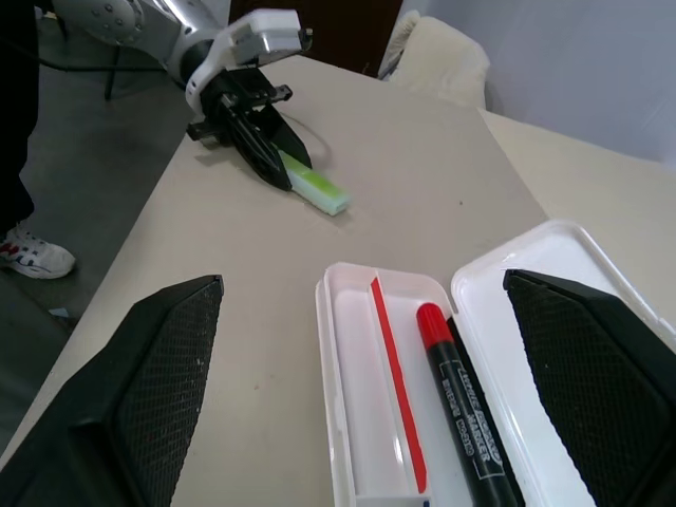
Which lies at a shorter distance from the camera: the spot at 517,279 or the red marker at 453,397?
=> the spot at 517,279
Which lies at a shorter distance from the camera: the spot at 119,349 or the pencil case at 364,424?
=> the spot at 119,349
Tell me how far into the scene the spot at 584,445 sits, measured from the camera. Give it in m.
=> 0.071 metres
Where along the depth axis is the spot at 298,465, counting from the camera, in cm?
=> 19.3 centimetres
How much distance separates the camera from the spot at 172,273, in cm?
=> 24.8 centimetres
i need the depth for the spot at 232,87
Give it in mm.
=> 334 millimetres
